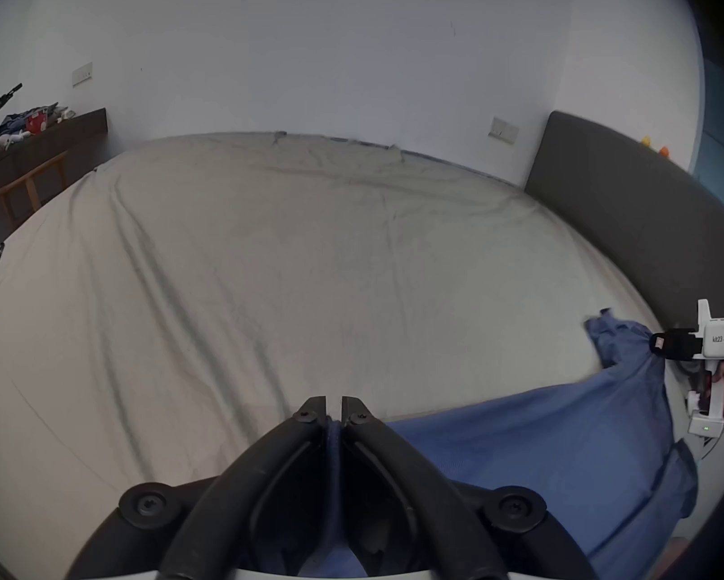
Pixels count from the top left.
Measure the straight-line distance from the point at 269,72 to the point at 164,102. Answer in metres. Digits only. 0.512
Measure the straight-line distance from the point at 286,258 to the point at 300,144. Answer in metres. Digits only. 0.681
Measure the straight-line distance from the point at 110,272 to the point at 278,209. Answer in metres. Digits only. 0.286
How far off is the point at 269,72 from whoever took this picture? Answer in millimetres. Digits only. 742
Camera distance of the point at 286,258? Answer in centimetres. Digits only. 31.5
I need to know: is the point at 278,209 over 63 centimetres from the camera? No
